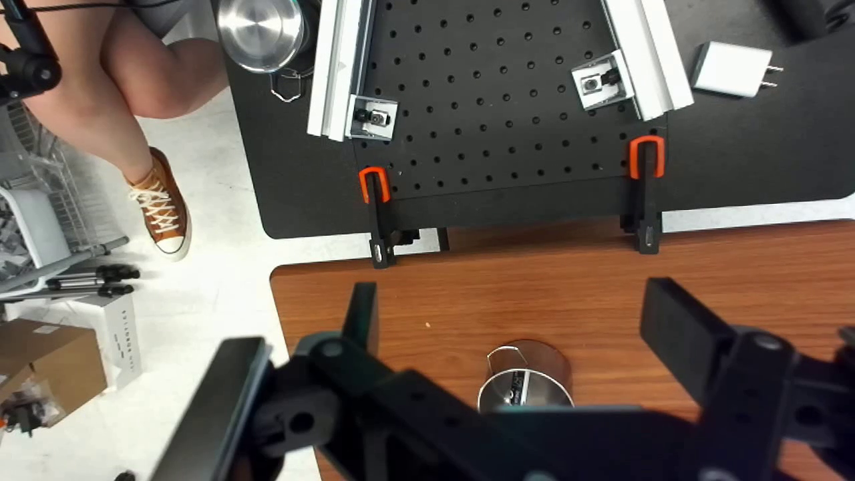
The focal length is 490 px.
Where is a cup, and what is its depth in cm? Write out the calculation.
Location: (548, 357)
Edges: (485, 377), (571, 370)
Size in pixels = √((571 − 485)² + (377 − 370)²) = 86 px
Actual size ≈ 9.3 cm
Distance from the camera = focal length × actual size ÷ size in pixels = 490 × 9.3 ÷ 86 = 53.0 cm
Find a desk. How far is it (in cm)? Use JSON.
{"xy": [427, 294], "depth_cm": 55.2}
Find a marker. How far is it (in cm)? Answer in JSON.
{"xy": [518, 387], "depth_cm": 47.3}
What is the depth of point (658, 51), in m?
0.412
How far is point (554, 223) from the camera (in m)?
0.548
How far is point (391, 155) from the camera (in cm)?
52.8
